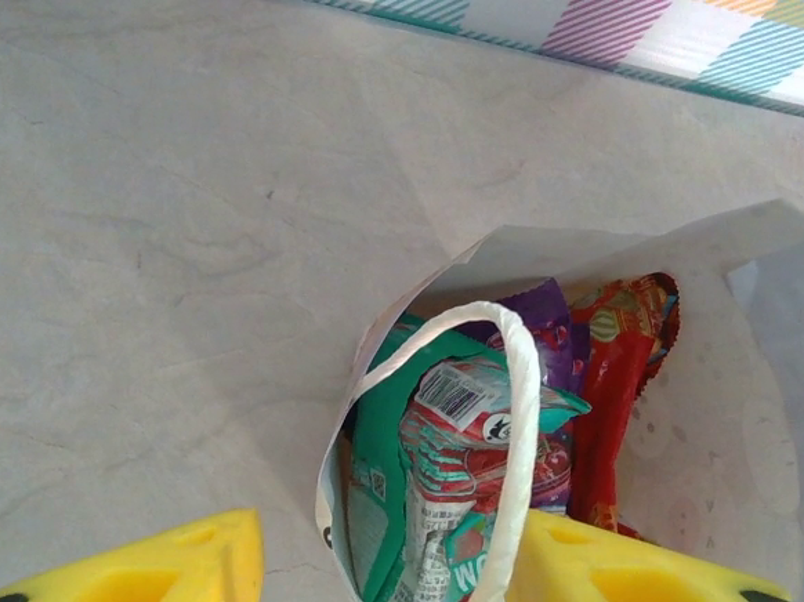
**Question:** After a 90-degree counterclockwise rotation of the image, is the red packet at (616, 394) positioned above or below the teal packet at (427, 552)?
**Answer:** Above.

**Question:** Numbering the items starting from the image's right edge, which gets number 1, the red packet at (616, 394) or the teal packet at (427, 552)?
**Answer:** The red packet.

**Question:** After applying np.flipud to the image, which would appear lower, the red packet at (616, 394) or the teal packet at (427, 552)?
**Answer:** The red packet.

